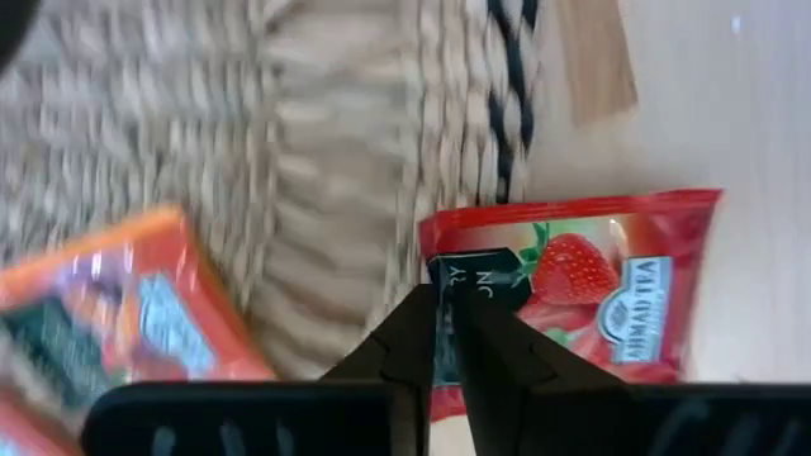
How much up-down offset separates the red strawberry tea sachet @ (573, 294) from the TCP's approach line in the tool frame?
up: 0.5cm
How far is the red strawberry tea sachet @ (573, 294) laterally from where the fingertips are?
right: 3.2cm
